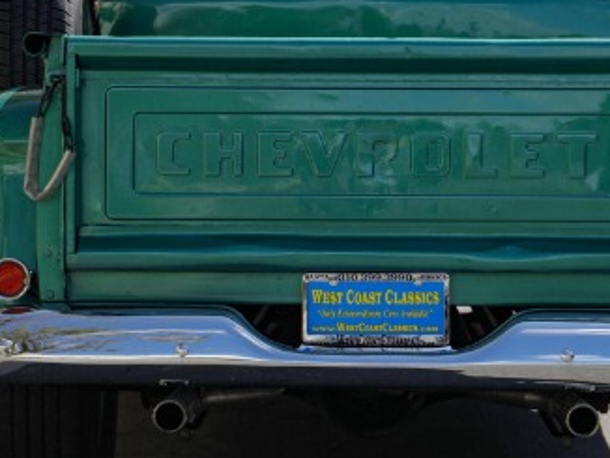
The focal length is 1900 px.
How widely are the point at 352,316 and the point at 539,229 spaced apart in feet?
1.73

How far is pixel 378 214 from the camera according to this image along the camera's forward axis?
4.84 meters

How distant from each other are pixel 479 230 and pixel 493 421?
7.97 ft

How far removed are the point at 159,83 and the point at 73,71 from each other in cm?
22

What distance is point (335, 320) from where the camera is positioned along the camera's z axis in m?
4.83

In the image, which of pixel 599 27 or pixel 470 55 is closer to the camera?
pixel 470 55

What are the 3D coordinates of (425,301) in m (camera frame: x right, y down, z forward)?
(0.31, 0.19, 4.83)

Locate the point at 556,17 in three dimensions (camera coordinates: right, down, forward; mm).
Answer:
(846, -711, 6362)

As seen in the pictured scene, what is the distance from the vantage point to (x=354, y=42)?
474 cm

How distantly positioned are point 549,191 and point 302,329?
0.72m

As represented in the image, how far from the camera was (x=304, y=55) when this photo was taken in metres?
4.73

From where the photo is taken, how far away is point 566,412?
4992mm

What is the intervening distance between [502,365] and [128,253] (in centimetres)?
99

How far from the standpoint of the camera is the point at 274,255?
15.8 feet

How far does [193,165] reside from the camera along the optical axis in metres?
4.85

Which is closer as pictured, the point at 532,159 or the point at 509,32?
the point at 532,159

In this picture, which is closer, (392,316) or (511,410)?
(392,316)

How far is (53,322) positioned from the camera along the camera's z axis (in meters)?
4.75

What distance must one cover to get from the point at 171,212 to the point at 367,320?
0.57m

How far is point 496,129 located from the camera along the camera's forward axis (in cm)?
480

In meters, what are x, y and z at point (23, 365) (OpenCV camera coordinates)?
(-0.70, 0.34, 4.74)
